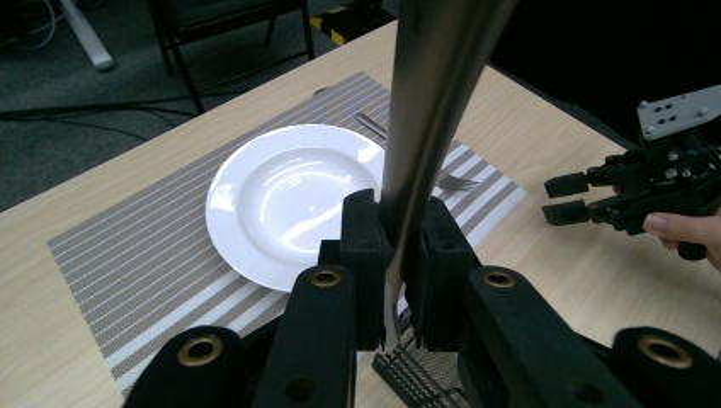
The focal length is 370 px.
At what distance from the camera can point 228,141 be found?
0.468 metres

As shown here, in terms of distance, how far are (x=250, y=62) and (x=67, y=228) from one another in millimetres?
1251

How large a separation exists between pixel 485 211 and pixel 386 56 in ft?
1.008

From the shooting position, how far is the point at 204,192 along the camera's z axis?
16.60 inches

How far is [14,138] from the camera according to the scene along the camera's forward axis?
48.30 inches

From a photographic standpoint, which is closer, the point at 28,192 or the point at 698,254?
the point at 698,254

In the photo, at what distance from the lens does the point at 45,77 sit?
139.4cm

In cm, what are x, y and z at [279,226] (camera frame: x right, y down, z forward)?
(-8.6, 2.4, 39.4)

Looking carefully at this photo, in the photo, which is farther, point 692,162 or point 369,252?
point 692,162

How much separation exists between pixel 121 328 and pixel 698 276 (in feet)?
1.939

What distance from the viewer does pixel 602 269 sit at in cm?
40.0

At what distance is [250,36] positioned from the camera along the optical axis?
5.165 ft

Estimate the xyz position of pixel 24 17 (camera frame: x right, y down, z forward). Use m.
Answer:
(-1.402, -0.779, 1.536)

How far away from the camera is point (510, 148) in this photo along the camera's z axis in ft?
1.620

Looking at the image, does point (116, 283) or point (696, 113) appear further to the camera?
point (116, 283)

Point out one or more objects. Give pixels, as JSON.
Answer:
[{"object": "knife", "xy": [429, 109]}]

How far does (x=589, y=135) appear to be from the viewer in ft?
1.697

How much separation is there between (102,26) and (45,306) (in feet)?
5.690
